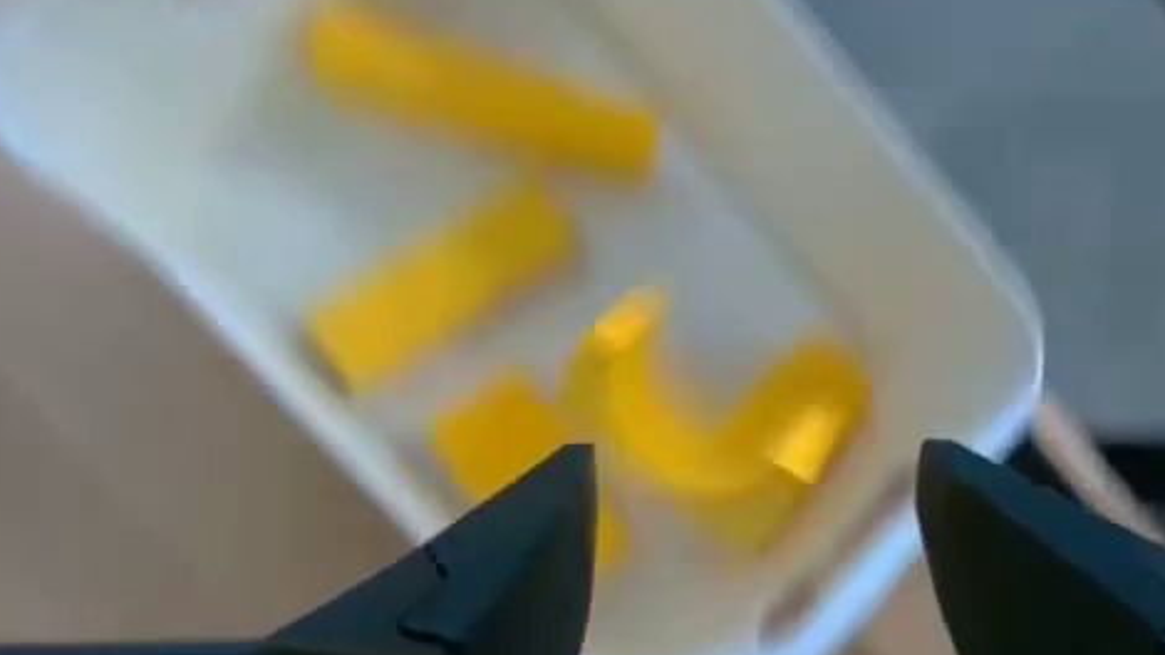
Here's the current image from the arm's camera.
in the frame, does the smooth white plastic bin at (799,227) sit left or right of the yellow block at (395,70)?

Right

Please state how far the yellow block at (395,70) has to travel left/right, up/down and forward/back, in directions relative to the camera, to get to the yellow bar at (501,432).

Right by 0.025m; down by 0.097m; forward by 0.014m

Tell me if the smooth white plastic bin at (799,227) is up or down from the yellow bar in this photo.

Up

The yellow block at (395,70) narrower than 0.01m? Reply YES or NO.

NO

